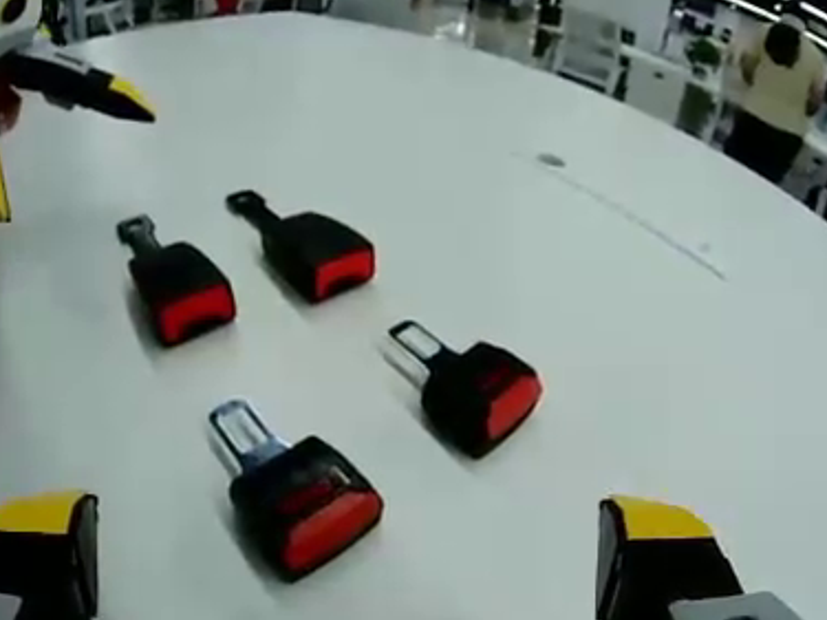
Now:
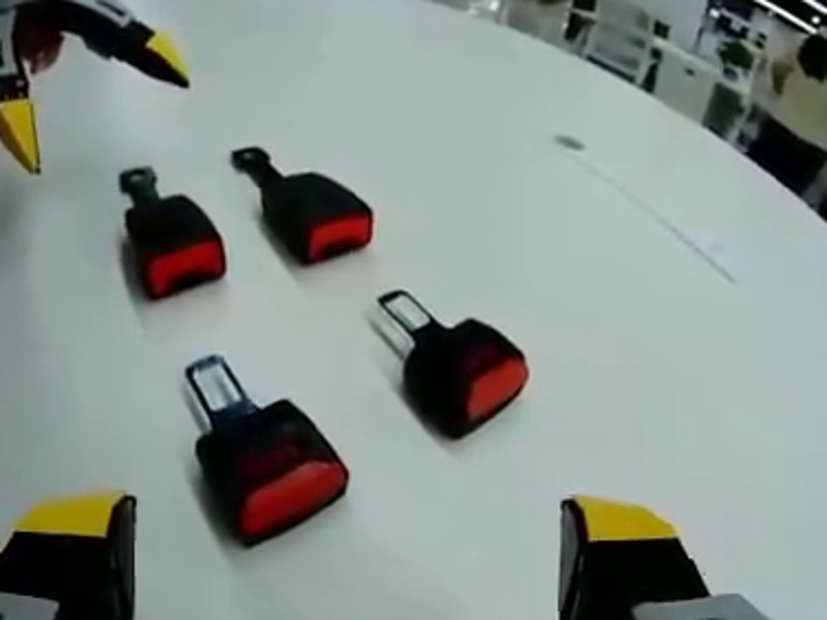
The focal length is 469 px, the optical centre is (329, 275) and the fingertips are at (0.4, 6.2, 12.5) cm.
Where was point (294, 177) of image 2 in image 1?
[292, 218]
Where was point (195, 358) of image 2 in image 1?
[217, 404]
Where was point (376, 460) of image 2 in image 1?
[404, 485]
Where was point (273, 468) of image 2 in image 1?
[309, 503]
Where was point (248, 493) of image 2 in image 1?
[286, 529]
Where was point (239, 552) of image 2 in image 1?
[282, 587]
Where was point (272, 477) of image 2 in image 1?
[309, 512]
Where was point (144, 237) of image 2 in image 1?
[150, 286]
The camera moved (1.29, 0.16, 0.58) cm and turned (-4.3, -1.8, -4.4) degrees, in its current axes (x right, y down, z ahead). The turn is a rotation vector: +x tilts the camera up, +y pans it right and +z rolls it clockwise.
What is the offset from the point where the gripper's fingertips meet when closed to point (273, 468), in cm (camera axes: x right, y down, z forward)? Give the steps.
Same point in image 1: (309, 503)
Lens distortion: significant, but it mostly cancels in the depth
Corrected for the turn = (309, 503) rotated by (4.3, 1.8, 4.4) degrees = (309, 459)
Disparity in x = 309 - 273 = 36 px
Pixels from centre = 309 - 329 = -20 px
Depth = (focal length * move right - pixels from centre * move ahead) / disparity = (469 * 1.29 - (-20) * 0.58) / 36 = (605.01 - (-11.6)) / 36 = 616.61 / 36 = 17.1 cm
Right of the camera ~ -2.2 cm
Down from the camera ~ 7.5 cm
Offset = (right, down, depth) - fingertips = (-2.2, 7.5, 17.1) - (0.4, 6.2, 12.5) = (-2.6, 1.3, 4.6) cm
Is that point where the fingertips would close? no
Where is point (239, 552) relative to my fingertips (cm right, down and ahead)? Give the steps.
Same point in image 1: (282, 587)
Lens distortion: significant, but it mostly cancels in the depth
Corrected for the turn = (282, 587) rotated by (4.3, 1.8, 4.4) degrees = (277, 534)
Disparity in x = 277 - 239 = 38 px
Pixels from centre = 277 - 329 = -52 px
Depth = (focal length * move right - pixels from centre * move ahead) / disparity = (469 * 1.29 - (-52) * 0.58) / 38 = (605.01 - (-30.16)) / 38 = 635.17 / 38 = 16.7 cm
Right of the camera ~ -3.7 cm
Down from the camera ~ 11.5 cm
Offset = (right, down, depth) - fingertips = (-3.7, 11.5, 16.7) - (0.4, 6.2, 12.5) = (-4.1, 5.3, 4.2) cm
Is that point where the fingertips would close? no
